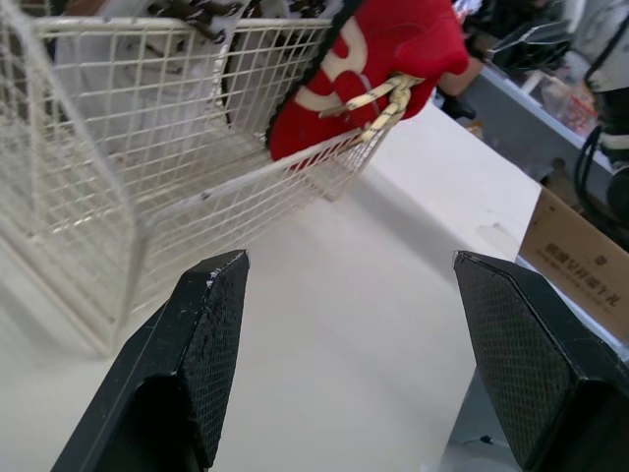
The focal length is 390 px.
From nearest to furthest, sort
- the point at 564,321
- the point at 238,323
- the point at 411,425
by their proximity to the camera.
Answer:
the point at 564,321 → the point at 238,323 → the point at 411,425

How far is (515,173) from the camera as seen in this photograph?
2.252 ft

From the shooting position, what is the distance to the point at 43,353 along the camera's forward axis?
18.9 cm

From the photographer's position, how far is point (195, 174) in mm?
317

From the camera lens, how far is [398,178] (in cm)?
47.3

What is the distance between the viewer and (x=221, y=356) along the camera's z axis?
0.245ft

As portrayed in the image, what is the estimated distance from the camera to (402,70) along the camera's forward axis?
0.242 metres

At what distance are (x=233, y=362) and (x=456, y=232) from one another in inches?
16.17

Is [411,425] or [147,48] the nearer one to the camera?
[147,48]

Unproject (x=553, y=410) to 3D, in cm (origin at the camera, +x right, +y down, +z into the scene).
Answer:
(3.8, 2.8, 6.1)

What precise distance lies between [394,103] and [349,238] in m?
0.143

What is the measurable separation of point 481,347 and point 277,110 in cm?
24.7

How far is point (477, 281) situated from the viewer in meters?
0.090

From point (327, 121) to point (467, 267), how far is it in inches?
7.92

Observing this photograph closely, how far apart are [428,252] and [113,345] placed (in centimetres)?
29.8

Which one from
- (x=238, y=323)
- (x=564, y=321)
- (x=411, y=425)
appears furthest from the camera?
(x=411, y=425)

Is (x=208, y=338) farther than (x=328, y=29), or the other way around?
(x=328, y=29)

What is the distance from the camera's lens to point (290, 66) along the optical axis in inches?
10.51

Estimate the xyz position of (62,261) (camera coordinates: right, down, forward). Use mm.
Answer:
(-148, 17, 222)

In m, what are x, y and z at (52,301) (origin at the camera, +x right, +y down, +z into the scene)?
(-0.142, 0.037, 0.206)

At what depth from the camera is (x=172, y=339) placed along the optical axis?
6.2 centimetres

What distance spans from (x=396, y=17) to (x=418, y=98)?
52 millimetres
